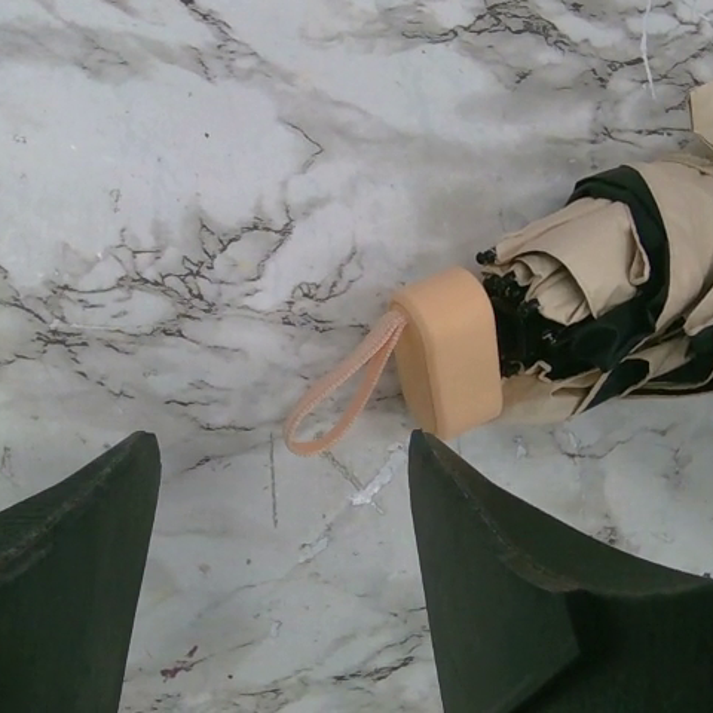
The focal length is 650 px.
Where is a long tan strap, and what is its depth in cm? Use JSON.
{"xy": [375, 349], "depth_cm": 19.8}
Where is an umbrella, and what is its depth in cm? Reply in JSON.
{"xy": [633, 300], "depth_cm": 18.5}
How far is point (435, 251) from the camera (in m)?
0.229
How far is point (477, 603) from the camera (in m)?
0.088
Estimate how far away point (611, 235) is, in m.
0.185
